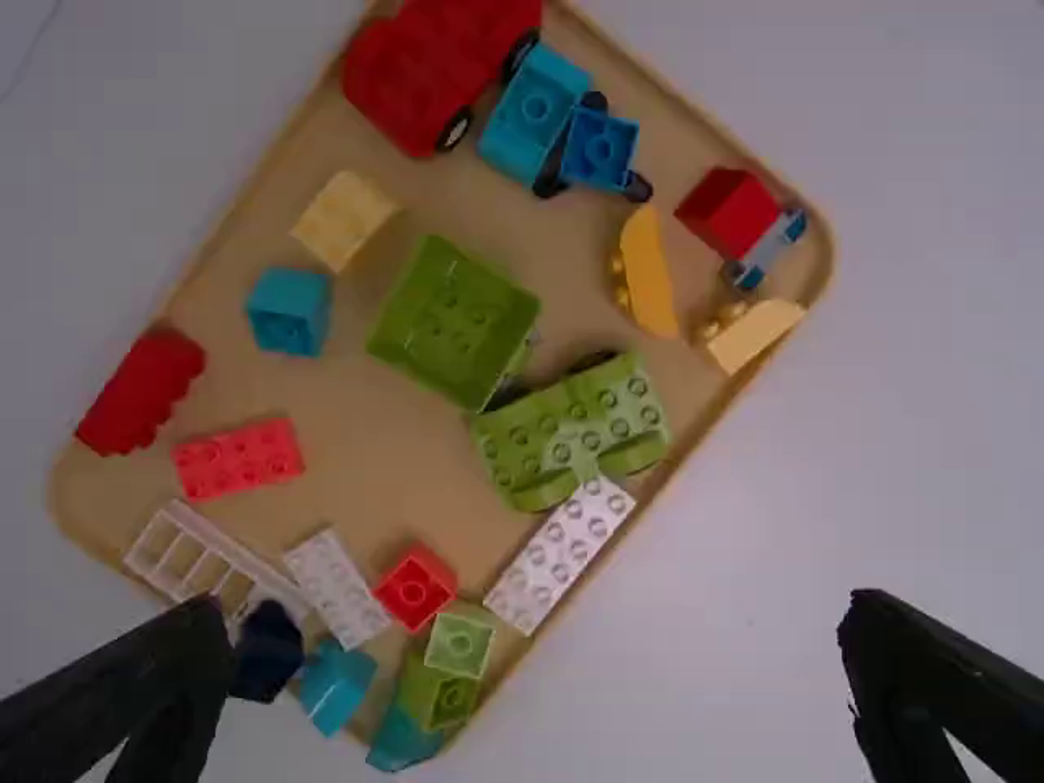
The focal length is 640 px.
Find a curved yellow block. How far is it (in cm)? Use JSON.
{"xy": [645, 279], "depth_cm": 30.4}
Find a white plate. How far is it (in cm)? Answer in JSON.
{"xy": [560, 550], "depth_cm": 34.1}
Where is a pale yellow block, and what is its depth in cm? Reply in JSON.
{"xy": [343, 219], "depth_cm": 31.2}
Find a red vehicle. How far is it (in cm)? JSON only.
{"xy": [428, 72], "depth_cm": 29.5}
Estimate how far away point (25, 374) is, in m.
0.343
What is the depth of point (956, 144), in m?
0.329
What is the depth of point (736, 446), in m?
0.348
